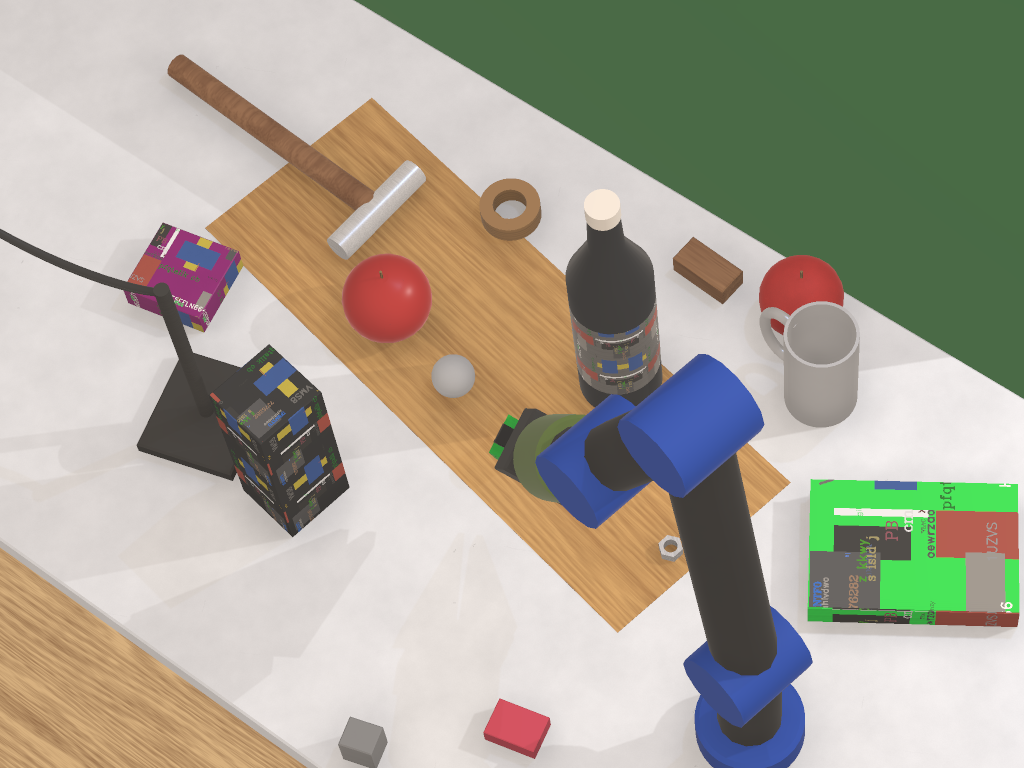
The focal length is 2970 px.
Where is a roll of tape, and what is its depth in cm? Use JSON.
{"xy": [505, 194], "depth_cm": 279.4}
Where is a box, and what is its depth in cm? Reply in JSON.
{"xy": [186, 274], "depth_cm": 276.2}
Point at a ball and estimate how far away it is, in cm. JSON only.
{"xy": [453, 376], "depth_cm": 267.7}
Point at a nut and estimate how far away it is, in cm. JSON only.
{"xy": [667, 542], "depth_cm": 261.6}
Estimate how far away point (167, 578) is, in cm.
264.7
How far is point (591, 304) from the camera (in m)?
2.52
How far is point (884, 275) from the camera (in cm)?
330.6
